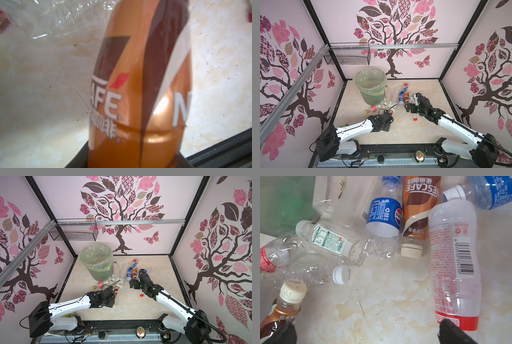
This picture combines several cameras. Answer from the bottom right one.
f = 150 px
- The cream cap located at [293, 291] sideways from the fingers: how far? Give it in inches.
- 4.0 in left
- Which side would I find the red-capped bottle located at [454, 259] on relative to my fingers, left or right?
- right
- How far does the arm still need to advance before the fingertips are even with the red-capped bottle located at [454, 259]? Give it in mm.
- around 86 mm
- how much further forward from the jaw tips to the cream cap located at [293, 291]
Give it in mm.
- around 99 mm
